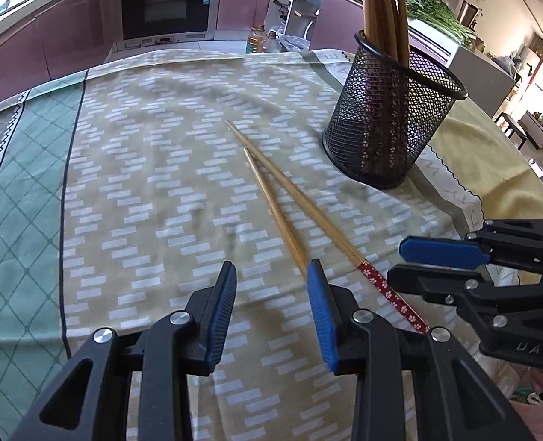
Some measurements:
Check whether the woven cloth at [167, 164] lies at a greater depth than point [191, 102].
nope
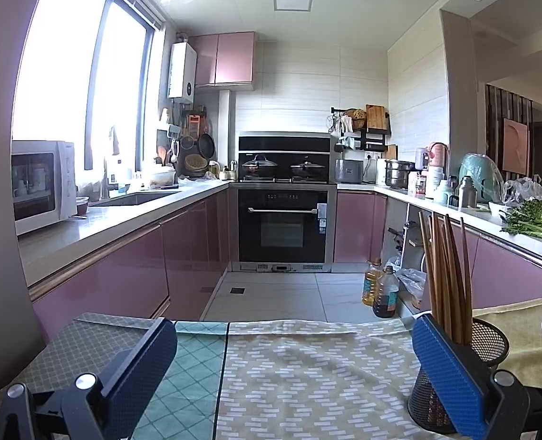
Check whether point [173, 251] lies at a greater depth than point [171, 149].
nope
